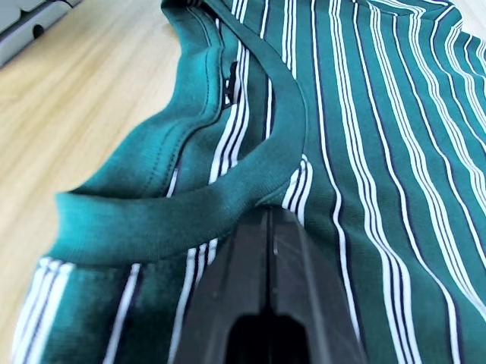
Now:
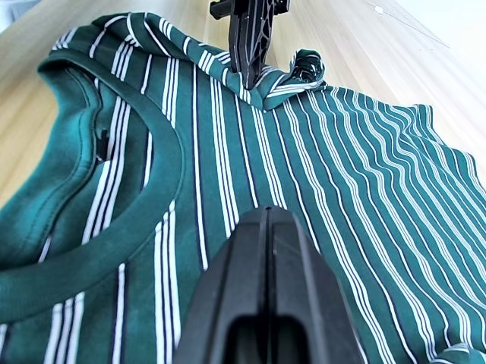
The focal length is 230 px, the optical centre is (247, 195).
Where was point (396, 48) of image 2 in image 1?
out of view
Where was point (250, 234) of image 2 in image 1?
on the gripper
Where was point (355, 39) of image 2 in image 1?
out of view
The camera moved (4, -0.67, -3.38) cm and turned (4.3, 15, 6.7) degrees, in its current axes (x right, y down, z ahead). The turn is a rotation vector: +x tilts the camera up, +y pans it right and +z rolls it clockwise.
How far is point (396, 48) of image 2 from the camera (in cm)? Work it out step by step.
Match in image 1: out of view, so can't triangulate
Depth by eye ≈ 51.0 cm
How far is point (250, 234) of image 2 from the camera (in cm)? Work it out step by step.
Match in image 1: it moves with the camera, so can't triangulate
Depth by eye ≈ 7.1 cm
